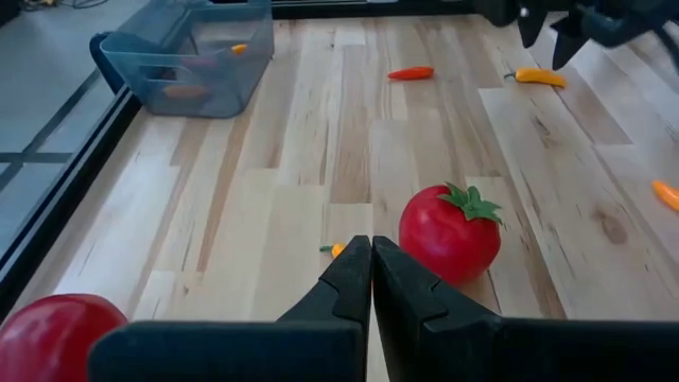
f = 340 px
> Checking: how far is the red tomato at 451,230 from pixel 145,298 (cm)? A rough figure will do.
~23 cm
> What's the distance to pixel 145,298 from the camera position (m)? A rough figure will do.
~0.26 m
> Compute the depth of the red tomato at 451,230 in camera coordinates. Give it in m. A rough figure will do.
~0.21 m
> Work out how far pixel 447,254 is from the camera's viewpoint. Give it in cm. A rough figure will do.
~22 cm
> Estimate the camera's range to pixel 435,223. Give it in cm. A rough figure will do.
~22 cm
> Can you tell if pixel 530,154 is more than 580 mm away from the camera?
no
